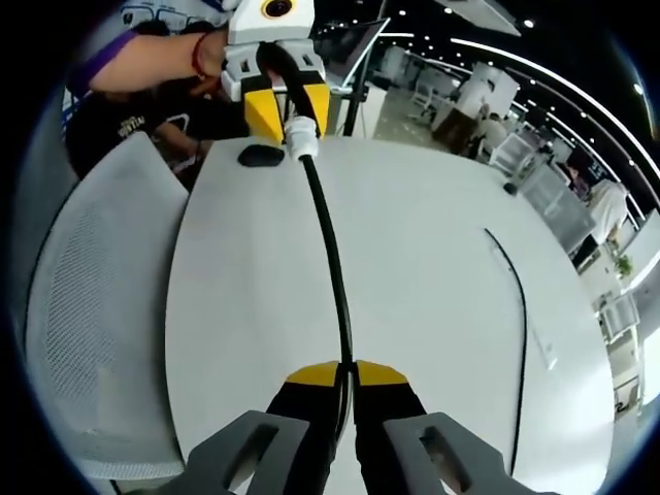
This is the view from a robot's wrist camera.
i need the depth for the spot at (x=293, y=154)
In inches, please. ~4.8 in
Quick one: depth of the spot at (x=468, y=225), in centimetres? ~42.2 cm
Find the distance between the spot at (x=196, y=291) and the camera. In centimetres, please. ~22.6 cm
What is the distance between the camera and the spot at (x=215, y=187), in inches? ~13.5 in
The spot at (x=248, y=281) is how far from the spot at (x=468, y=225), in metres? ~0.444 m
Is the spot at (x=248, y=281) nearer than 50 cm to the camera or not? Yep
